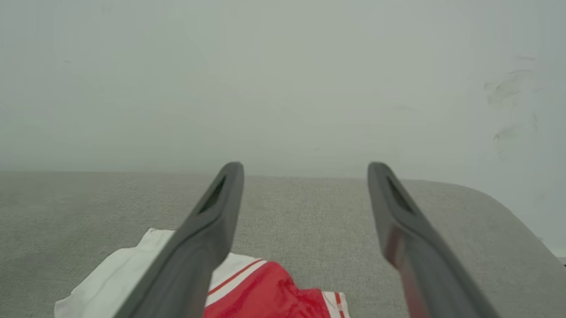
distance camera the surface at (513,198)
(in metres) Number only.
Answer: 0.641
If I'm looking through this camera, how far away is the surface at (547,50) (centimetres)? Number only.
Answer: 51.7
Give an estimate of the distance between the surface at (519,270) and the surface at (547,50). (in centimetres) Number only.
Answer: 44.4
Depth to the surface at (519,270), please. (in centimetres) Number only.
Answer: 30.4
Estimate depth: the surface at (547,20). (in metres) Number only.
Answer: 0.499
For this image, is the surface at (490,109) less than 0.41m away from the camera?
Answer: no
